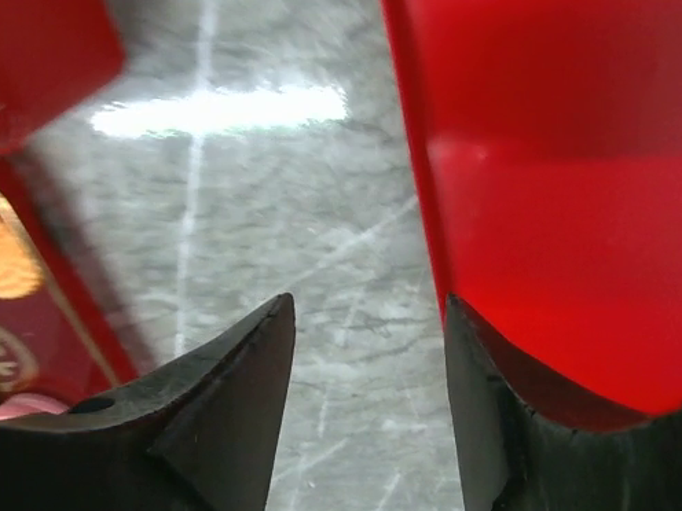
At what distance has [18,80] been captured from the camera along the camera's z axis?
0.143 m

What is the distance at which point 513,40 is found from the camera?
0.159 m

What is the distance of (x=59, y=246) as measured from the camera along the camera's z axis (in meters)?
0.240

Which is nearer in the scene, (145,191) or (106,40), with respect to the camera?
(106,40)

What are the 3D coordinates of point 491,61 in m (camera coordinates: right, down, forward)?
(0.047, -0.061, 0.164)

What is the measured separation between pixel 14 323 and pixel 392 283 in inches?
7.23

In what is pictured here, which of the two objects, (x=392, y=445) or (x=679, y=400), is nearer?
(x=679, y=400)

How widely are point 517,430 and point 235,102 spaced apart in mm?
154

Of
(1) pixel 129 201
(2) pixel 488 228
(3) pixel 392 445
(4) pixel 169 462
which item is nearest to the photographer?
(4) pixel 169 462

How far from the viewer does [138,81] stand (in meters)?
0.190

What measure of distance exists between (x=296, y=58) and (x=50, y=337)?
18.9 cm

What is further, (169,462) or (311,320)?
(311,320)

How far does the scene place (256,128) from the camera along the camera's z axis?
0.631 ft

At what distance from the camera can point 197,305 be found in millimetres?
249

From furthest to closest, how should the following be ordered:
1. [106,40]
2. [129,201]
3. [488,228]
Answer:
[129,201] > [488,228] > [106,40]

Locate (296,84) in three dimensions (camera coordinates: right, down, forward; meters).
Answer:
(-0.015, -0.057, 0.180)

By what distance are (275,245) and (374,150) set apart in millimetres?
60

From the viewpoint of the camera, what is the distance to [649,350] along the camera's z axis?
22.0 centimetres

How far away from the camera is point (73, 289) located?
24.1 centimetres

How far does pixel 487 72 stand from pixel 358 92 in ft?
0.139

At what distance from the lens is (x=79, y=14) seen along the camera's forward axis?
0.536 feet

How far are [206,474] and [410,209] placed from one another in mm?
136

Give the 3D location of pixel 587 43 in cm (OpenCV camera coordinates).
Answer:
(7.5, -6.4, 15.6)
